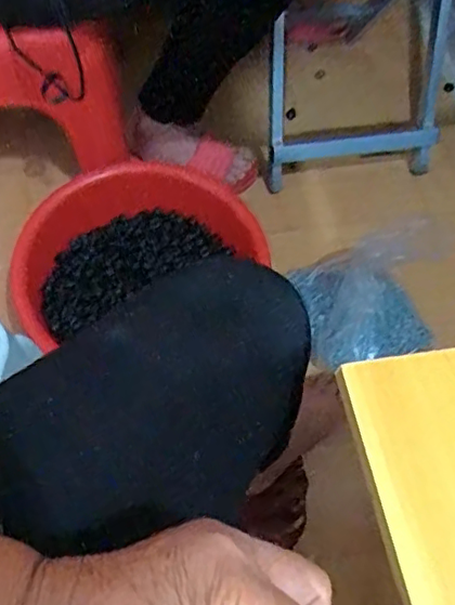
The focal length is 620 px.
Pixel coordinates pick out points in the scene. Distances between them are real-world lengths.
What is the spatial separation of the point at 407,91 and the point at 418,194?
265mm

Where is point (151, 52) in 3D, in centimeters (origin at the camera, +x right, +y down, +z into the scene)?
(-11.8, -38.5, 94.3)

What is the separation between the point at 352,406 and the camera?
0.362 meters

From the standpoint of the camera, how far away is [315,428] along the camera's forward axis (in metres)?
0.848

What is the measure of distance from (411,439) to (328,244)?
0.703m

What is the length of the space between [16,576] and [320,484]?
0.645 m

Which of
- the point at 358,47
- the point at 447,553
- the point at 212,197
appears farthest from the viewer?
the point at 358,47

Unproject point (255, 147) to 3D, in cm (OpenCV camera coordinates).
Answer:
(4.7, -26.6, 106.0)

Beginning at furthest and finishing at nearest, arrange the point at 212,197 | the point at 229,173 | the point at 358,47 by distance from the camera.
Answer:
the point at 358,47 → the point at 229,173 → the point at 212,197

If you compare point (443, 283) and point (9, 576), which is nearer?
point (9, 576)

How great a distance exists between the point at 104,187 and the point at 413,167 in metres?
0.556

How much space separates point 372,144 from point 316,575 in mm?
910

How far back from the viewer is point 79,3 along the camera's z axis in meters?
0.827

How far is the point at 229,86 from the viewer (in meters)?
1.006

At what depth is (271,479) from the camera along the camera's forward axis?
0.801 meters

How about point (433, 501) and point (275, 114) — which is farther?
point (275, 114)

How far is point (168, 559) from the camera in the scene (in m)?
0.233

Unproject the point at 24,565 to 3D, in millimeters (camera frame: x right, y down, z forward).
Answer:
(-80, 104, 241)

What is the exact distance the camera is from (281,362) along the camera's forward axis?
1.459 feet

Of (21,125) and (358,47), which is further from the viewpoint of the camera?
(358,47)

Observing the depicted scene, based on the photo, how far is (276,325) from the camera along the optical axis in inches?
17.06

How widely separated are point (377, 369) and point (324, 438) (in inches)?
19.33

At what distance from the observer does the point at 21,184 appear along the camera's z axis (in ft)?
3.383
